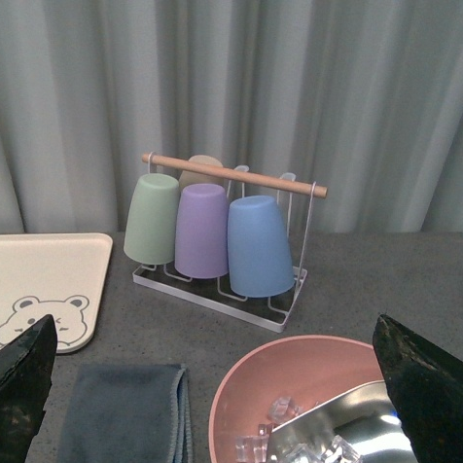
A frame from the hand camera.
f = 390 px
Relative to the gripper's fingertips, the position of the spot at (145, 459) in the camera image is lower.
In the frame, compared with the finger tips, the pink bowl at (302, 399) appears lower.
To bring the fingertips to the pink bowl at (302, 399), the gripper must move 0.106 metres to the right, 0.232 metres down and 0.154 metres forward.
